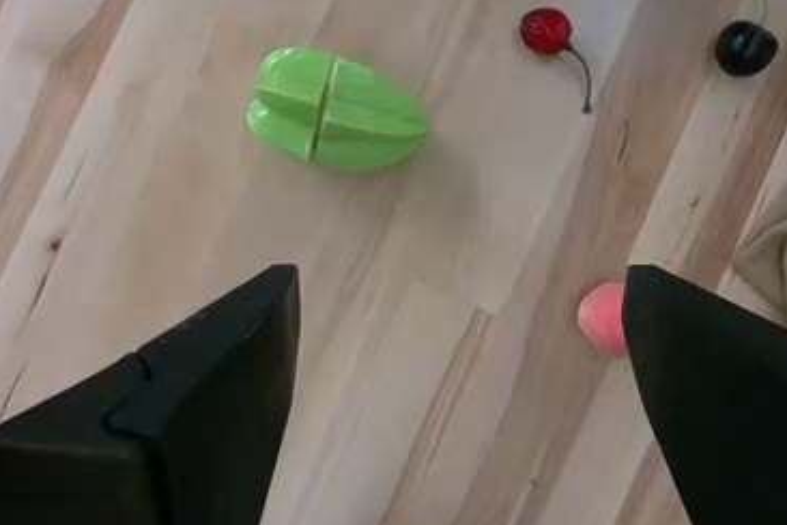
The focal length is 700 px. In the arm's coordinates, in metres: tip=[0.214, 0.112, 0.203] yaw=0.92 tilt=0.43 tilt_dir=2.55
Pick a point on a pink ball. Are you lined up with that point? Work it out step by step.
Pink ball: at (603, 304)
Spot straight below the gripper: (451, 259)
Error right in the image ≈ 0.067 m
Error up in the image ≈ -0.021 m
Image right, in the arm's axes = (cos(yaw), sin(yaw)) = (cos(0.92), sin(0.92)) = (0.606, 0.796)
Image up, in the arm's axes = (-sin(yaw), cos(yaw)) = (-0.796, 0.606)
Move = error right × image right + error up × image up = 0.067 × (0.606, 0.796) + (-0.021) × (-0.796, 0.606) = (0.057, 0.041) m
Target = tip + move = (0.214, 0.112) + (0.057, 0.041) = (0.271, 0.153) m
Length of the move = √(0.057² + 0.041²) = 0.070 m
Lined up (within 0.02 m)? 0.070 ≥ 0.02, so no
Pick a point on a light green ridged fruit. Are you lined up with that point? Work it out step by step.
Light green ridged fruit: at (334, 117)
Spot straight below the gripper: (451, 259)
Error right in the image ≈ -0.048 m
Error up in the image ≈ 0.060 m
Image right, in the arm's axes = (cos(yaw), sin(yaw)) = (cos(0.92), sin(0.92)) = (0.606, 0.796)
Image up, in the arm's axes = (-sin(yaw), cos(yaw)) = (-0.796, 0.606)
Move = error right × image right + error up × image up = -0.048 × (0.606, 0.796) + 0.060 × (-0.796, 0.606) = (-0.077, -0.002) m
Target = tip + move = (0.214, 0.112) + (-0.077, -0.002) = (0.137, 0.110) m
Length of the move = √((-0.077)² + (-0.002)²) = 0.077 m
Lined up (within 0.02 m)? 0.077 ≥ 0.02, so no
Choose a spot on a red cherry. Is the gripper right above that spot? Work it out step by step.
Red cherry: at (545, 26)
Spot straight below the gripper: (451, 259)
Error right in the image ≈ 0.043 m
Error up in the image ≈ 0.105 m
Image right, in the arm's axes = (cos(yaw), sin(yaw)) = (cos(0.92), sin(0.92)) = (0.606, 0.796)
Image up, in the arm's axes = (-sin(yaw), cos(yaw)) = (-0.796, 0.606)
Move = error right × image right + error up × image up = 0.043 × (0.606, 0.796) + 0.105 × (-0.796, 0.606) = (-0.058, 0.098) m
Target = tip + move = (0.214, 0.112) + (-0.058, 0.098) = (0.156, 0.210) m
Length of the move = √((-0.058)² + 0.098²) = 0.114 m
Lined up (within 0.02 m)? 0.114 ≥ 0.02, so no
